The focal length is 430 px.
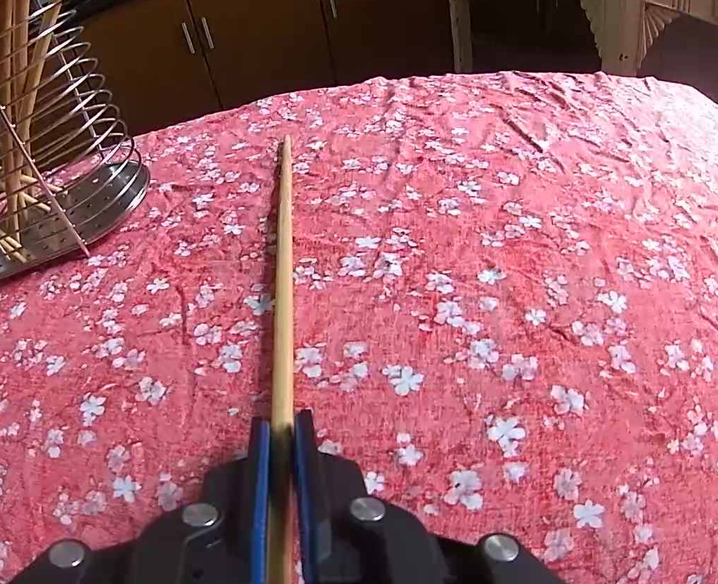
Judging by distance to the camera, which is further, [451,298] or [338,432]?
[451,298]

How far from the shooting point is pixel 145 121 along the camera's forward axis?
1.194 m

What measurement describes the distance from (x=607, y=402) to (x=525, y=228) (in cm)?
9.1

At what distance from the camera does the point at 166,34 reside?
1.019m

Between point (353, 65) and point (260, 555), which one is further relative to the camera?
point (353, 65)

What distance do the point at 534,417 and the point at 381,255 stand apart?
90 millimetres

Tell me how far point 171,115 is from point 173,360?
1.321 meters

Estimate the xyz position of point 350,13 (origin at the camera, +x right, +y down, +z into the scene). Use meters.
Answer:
(0.012, -0.856, 1.135)

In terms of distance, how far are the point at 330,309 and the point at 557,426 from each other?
9.2 cm

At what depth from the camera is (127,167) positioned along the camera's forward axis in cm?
24.0

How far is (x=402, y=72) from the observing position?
1320 millimetres

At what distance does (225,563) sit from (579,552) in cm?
9.6

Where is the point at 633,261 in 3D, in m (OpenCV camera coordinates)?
(0.128, -0.016, 0.170)

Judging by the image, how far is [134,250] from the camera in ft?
0.650

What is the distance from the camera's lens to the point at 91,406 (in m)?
0.136

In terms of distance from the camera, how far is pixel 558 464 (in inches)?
4.48

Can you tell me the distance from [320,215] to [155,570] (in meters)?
0.171

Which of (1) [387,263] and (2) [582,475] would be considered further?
(1) [387,263]

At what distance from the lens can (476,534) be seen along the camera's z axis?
0.336ft

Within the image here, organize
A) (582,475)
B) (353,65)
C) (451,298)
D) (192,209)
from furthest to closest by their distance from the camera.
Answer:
(353,65) → (192,209) → (451,298) → (582,475)

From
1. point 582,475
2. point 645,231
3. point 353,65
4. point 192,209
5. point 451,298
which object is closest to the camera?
point 582,475

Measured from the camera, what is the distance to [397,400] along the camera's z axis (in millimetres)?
134

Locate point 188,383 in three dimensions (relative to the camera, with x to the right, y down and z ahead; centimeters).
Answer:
(-6.0, 3.2, 14.2)
